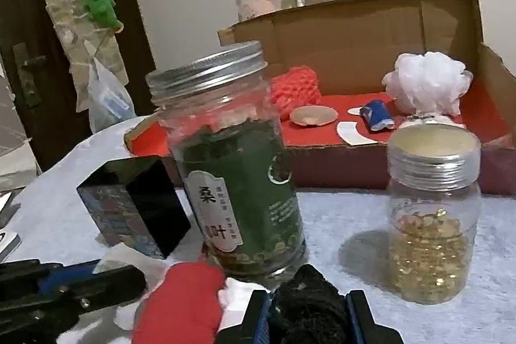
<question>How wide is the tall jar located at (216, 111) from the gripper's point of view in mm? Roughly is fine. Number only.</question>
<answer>51</answer>
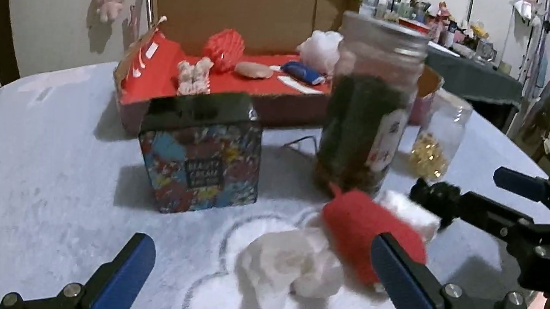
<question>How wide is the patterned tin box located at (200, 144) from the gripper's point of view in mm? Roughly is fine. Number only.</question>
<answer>67</answer>
